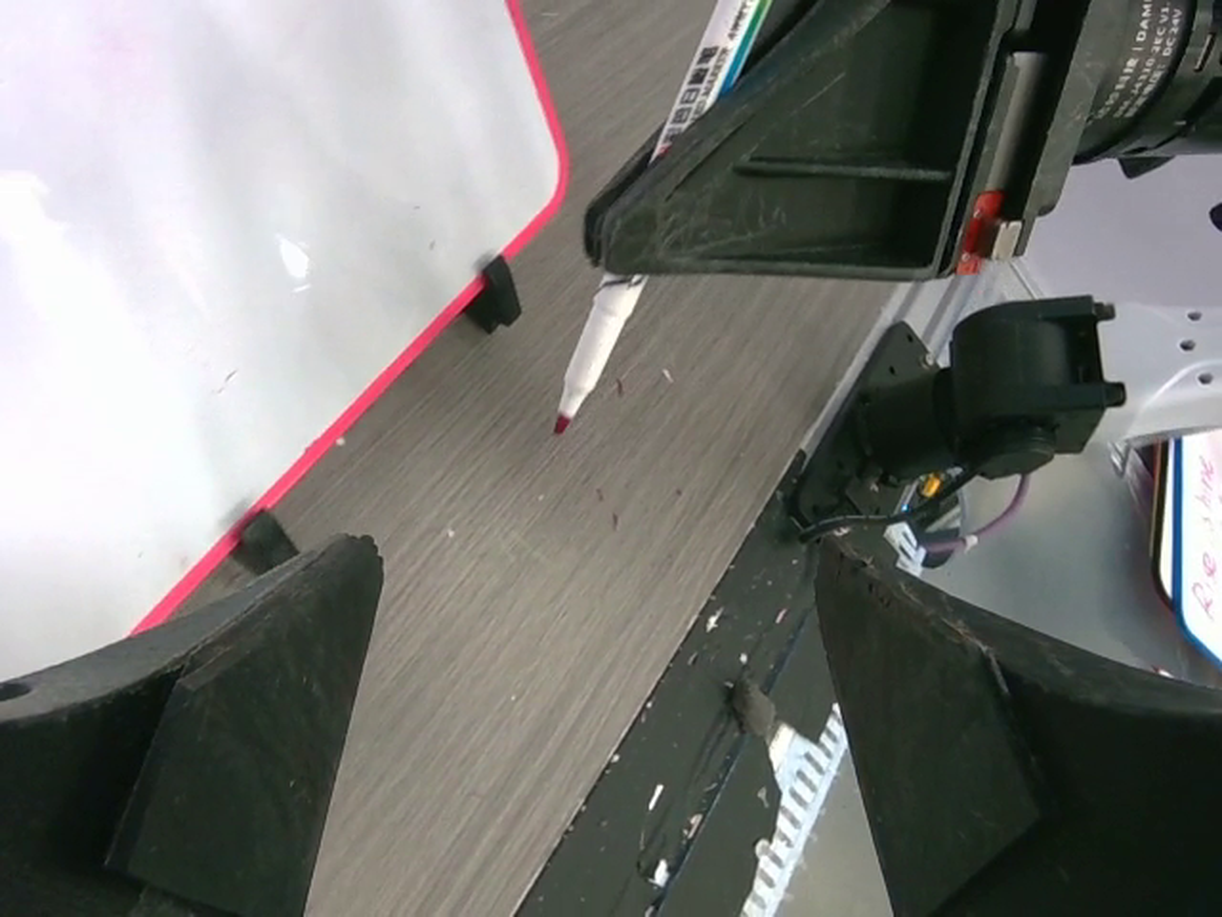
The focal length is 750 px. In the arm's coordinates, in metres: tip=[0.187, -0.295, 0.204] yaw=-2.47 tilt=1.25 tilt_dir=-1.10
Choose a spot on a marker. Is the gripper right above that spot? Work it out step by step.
Marker: at (732, 29)
Spot straight below the gripper: (355, 631)
Error right in the image ≈ 0.012 m
Error up in the image ≈ 0.108 m
Image right, in the arm's axes = (cos(yaw), sin(yaw)) = (cos(-2.47), sin(-2.47)) = (-0.783, -0.622)
Image up, in the arm's axes = (-sin(yaw), cos(yaw)) = (0.622, -0.783)
Move = error right × image right + error up × image up = 0.012 × (-0.783, -0.622) + 0.108 × (0.622, -0.783) = (0.058, -0.092) m
Goal = tip + move = (0.187, -0.295) + (0.058, -0.092) = (0.245, -0.387) m
Length of the move = √(0.058² + (-0.092)²) = 0.109 m
Lined up (within 0.02 m)? 0.109 ≥ 0.02, so no
